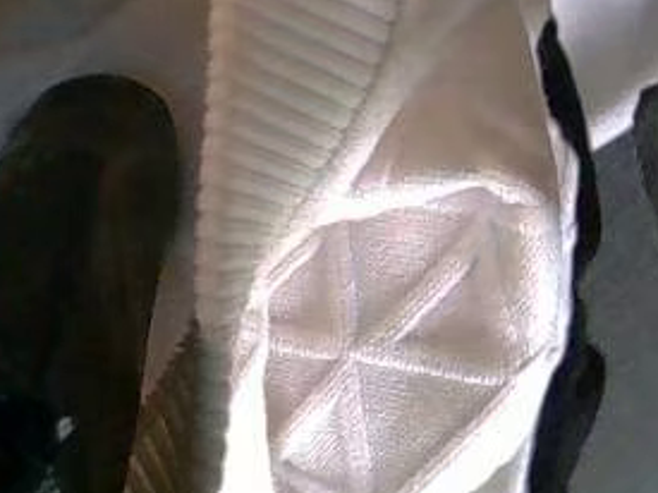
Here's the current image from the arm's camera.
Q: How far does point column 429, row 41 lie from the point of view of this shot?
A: 0.092 m
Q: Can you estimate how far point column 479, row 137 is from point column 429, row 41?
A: 0.014 m
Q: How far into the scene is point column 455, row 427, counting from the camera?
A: 0.117 m
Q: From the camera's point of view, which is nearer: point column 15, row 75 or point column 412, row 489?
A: point column 15, row 75
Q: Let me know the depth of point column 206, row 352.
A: 0.094 m
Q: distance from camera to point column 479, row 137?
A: 0.102 m
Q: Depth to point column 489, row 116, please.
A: 0.101 m
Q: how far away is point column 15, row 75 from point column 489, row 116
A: 0.048 m
